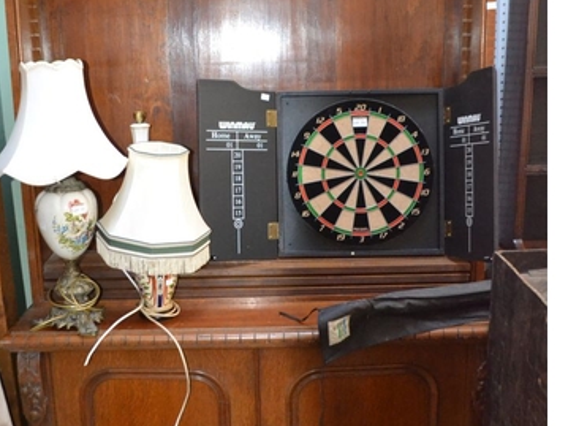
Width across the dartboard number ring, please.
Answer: About 1.5 feet.
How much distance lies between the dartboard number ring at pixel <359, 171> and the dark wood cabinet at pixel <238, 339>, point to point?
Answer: About 2.3 feet.
